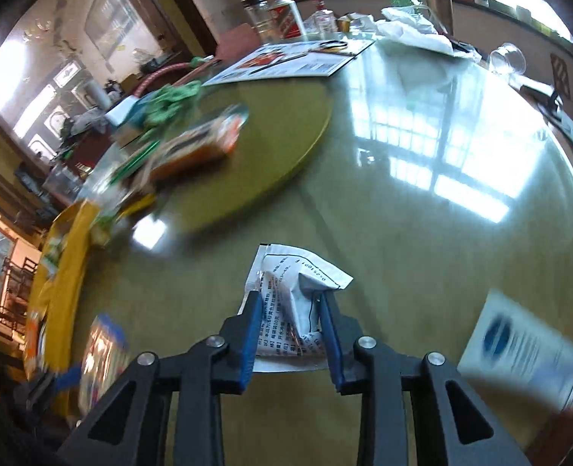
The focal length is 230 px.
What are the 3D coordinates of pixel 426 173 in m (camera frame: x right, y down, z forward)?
(0.120, -0.052, 0.169)

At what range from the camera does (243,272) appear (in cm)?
18.4

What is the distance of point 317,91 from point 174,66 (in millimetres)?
1427

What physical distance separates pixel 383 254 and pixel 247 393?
13.9cm

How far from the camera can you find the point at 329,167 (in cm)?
20.6

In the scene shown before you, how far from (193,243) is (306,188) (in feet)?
0.400

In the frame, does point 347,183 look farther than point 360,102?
No

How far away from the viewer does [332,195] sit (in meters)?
0.191

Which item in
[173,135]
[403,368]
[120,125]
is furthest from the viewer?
[120,125]

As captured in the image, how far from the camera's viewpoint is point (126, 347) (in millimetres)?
185

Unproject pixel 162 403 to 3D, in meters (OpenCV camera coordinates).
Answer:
(-0.042, 0.056, 0.054)

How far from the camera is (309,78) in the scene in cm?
28.1

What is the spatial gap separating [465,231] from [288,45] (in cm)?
54.8

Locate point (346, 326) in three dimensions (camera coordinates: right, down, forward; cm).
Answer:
(2.4, 3.7, 8.5)

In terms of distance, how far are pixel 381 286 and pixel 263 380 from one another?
10.3 centimetres

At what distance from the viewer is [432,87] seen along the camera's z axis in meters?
0.208

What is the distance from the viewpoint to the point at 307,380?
0.128 m

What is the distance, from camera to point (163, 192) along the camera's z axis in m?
0.252

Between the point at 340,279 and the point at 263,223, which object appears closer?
the point at 340,279

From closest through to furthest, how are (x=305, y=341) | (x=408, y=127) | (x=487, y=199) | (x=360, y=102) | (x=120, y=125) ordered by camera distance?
1. (x=305, y=341)
2. (x=487, y=199)
3. (x=408, y=127)
4. (x=360, y=102)
5. (x=120, y=125)

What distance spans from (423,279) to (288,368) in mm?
104

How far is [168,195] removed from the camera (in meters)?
0.245

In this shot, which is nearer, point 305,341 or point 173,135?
point 305,341
